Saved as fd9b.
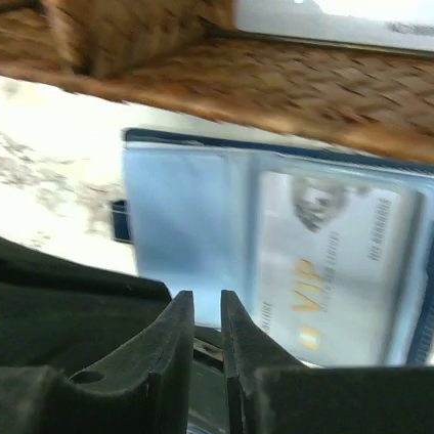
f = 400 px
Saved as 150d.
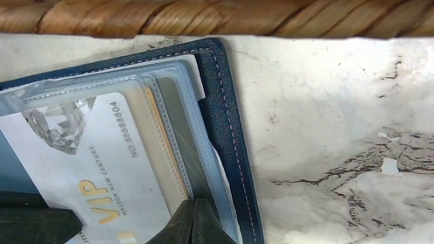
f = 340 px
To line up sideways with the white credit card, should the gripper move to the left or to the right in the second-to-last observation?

right

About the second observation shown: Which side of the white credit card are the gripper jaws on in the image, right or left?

right

